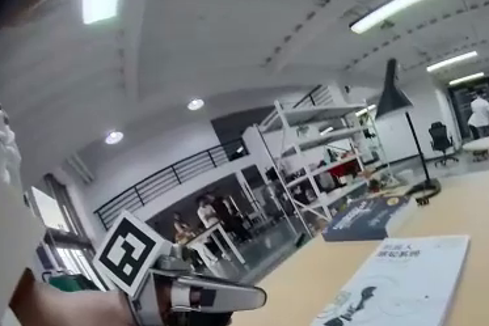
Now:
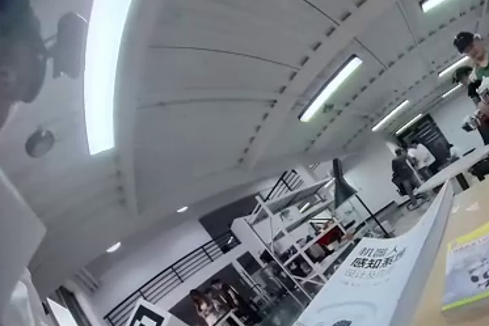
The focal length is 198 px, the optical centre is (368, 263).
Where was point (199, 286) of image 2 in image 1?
[197, 191]
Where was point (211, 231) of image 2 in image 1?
[221, 135]
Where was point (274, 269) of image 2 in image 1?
[277, 188]
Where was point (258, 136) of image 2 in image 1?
[296, 37]
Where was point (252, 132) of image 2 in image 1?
[290, 31]
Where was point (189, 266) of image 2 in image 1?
[190, 168]
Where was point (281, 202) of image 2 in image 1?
[301, 115]
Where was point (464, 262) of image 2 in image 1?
out of view
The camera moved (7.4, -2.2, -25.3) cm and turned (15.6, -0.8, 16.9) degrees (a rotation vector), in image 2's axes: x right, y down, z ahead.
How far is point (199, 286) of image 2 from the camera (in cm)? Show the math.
Same point in image 1: (197, 191)
Lens distortion: too large to triangulate
Depth ≈ 606.0 cm
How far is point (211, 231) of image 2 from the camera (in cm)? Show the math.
Same point in image 1: (221, 135)
Lens distortion: too large to triangulate
Depth ≈ 704.0 cm
